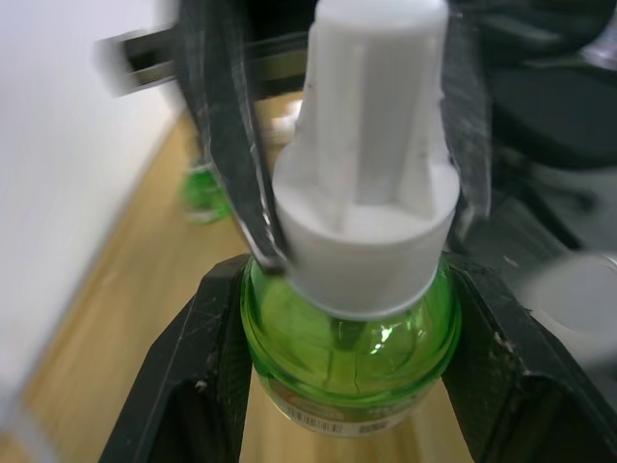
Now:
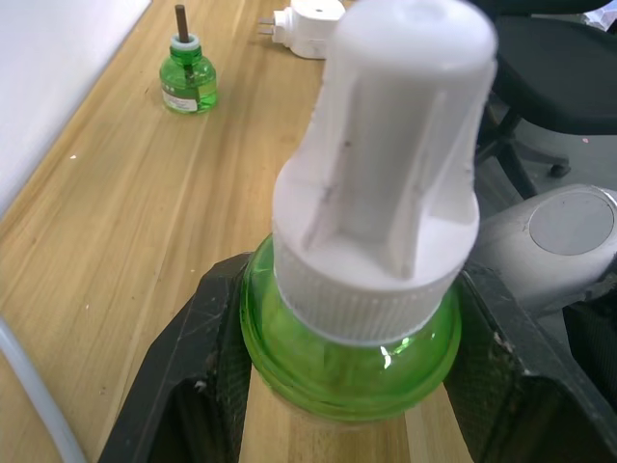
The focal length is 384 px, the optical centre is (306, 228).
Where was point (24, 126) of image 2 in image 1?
[66, 263]
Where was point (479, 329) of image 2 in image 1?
on the gripper
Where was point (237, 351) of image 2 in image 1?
on the gripper
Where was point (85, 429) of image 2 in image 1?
out of view
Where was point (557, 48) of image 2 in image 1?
[558, 90]
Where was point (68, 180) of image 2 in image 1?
[104, 305]
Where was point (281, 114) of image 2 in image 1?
hidden
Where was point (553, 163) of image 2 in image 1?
[580, 198]
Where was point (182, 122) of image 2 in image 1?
[203, 231]
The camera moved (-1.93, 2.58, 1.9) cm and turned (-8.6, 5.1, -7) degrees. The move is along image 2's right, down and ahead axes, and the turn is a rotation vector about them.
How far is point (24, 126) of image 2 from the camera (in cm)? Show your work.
In image 1: (66, 263)
Lens distortion: small
Without the rotation = (66, 263) rotated by (8.6, -5.1, 7) degrees = (16, 172)
Shift in y = 172 − 126 = 46 px
Pixels from centre = 172 − 228 = -56 px
Depth = (focal length × move down − pixels from centre × move ahead) / shift = (384 × 2.58 − (-56) × 1.9) / 46 = (990.72 − (-106.4)) / 46 = 1097.12 / 46 = 23.9 cm
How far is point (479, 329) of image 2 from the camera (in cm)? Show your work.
In image 1: it moves with the camera, so can't triangulate
Depth ≈ 6.5 cm
